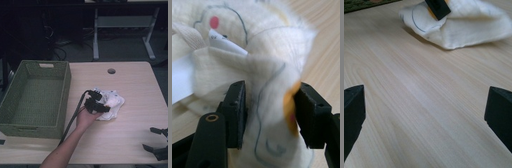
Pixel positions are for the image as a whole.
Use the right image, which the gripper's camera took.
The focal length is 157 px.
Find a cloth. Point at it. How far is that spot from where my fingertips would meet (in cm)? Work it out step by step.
Where the fingertips would meet: at (422, 90), depth ≈ 11.2 cm
Cloth: at (469, 28), depth ≈ 24.9 cm
Ahead = object depth − fingertip depth = 24.9 − 11.2 = 13.7 cm
Right of the fingertips ≈ 8.6 cm
Down from the fingertips ≈ -9.2 cm
Straight-line distance = √(ahead² + right² + down²) = √(13.7² + 8.6² + (-9.2)²) = 18.6 cm
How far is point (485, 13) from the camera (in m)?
0.235
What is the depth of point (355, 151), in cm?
14.3
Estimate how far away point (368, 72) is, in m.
0.217
